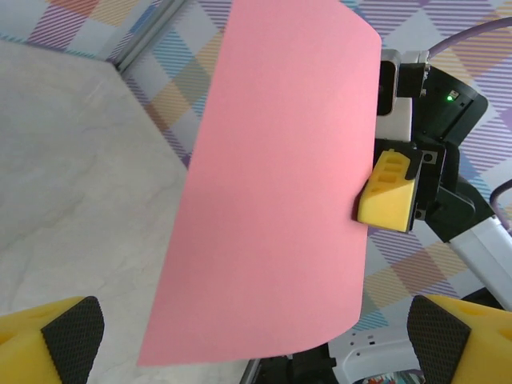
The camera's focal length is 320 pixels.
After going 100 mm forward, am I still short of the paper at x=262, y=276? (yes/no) No.
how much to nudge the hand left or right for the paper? Right: 5 mm.
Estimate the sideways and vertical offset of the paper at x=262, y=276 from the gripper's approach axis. Right: 5 mm / down: 31 mm.
